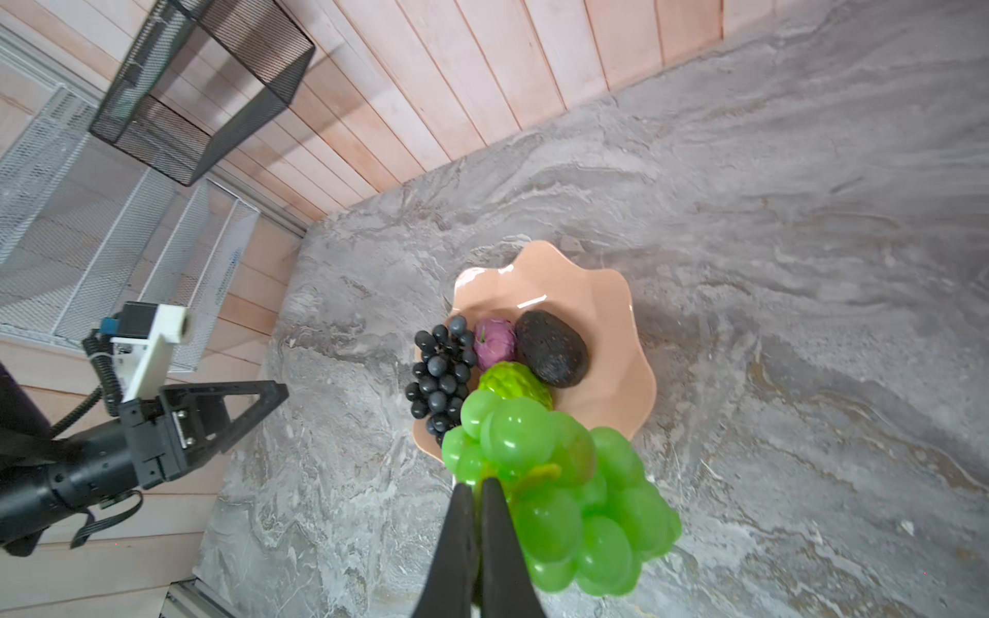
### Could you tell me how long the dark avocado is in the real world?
0.084 m

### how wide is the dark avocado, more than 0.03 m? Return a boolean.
true

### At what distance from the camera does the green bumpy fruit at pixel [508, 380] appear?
0.323 m

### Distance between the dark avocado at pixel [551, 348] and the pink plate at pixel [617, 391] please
0.066 m

